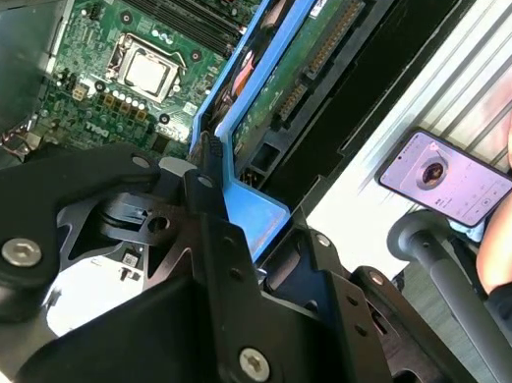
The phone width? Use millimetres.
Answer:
79
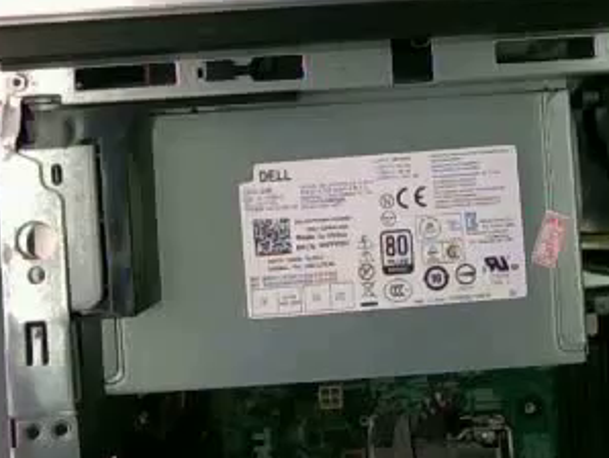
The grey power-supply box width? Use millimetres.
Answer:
75
